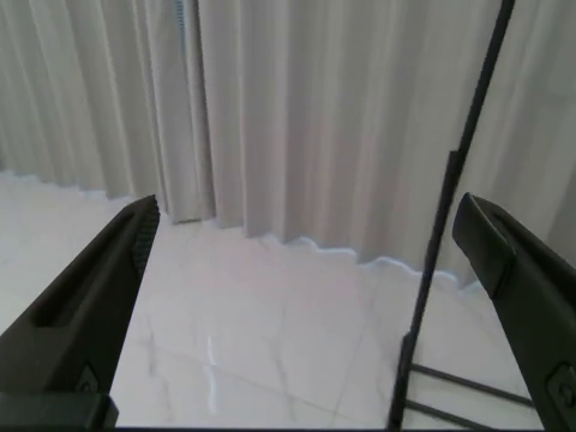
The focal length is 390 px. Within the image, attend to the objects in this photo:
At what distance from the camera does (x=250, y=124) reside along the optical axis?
5.280ft

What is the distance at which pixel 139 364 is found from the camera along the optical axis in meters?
1.20

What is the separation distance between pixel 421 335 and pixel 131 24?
171.7cm

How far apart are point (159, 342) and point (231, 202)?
2.517 ft

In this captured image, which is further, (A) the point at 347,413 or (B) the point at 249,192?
(B) the point at 249,192

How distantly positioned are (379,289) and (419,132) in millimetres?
624

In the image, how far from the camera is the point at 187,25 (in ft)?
4.95

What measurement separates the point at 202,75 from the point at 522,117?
3.918ft

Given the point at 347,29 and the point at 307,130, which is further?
the point at 307,130

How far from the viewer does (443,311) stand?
147.6 centimetres

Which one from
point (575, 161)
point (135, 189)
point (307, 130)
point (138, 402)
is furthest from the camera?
point (135, 189)

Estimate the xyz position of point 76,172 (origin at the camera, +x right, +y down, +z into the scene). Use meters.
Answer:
(-1.196, -0.246, 2.147)

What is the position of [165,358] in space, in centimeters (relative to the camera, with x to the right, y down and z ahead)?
(-39.4, 45.7, 122.6)

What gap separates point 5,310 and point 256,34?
1368 millimetres

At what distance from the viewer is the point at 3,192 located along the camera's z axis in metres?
2.13

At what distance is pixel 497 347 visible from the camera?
133.2cm

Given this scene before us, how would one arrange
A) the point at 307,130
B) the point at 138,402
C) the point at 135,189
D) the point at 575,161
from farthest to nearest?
the point at 135,189 > the point at 307,130 > the point at 575,161 > the point at 138,402

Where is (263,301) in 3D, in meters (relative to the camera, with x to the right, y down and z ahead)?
(-0.094, 0.328, 1.477)

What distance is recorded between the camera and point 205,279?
1.57 m

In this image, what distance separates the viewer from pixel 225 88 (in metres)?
1.58

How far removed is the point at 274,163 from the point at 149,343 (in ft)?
2.84

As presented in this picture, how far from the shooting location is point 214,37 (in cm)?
148.2

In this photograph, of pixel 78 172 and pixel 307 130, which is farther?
pixel 78 172
